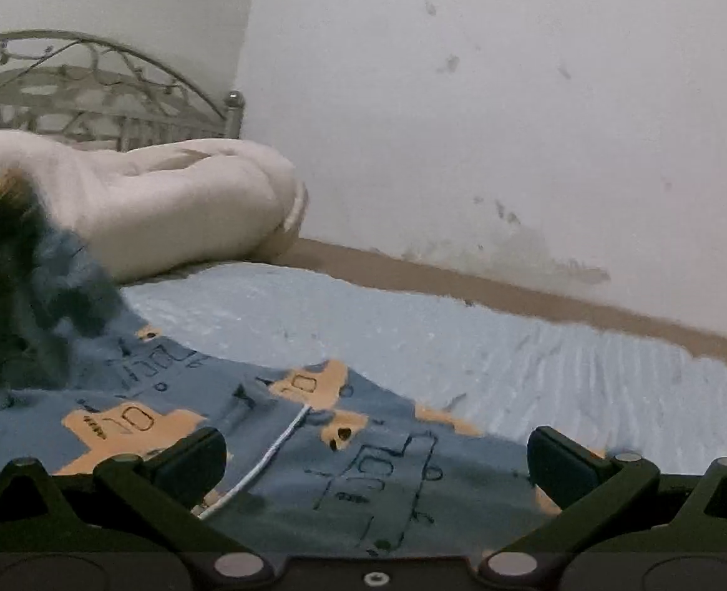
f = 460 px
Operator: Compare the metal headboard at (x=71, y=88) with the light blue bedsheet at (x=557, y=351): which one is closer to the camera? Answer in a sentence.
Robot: The metal headboard at (x=71, y=88) and the light blue bedsheet at (x=557, y=351) differ in depth, and the closer of them is the light blue bedsheet.
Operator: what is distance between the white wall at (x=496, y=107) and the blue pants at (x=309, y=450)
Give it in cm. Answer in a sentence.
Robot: Measured point to point, the white wall at (x=496, y=107) and the blue pants at (x=309, y=450) are 149.6 centimetres apart.
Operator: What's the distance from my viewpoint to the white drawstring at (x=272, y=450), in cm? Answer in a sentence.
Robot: The white drawstring at (x=272, y=450) sits 20.5 centimetres from the camera.
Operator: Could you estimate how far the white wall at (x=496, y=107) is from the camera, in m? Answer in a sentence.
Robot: Measured from the camera, the white wall at (x=496, y=107) is 1.440 metres away.
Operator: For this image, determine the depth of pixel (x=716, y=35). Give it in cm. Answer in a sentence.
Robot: Pixel (x=716, y=35) sits 102.4 centimetres from the camera.
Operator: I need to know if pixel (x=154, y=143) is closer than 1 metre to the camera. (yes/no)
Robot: no
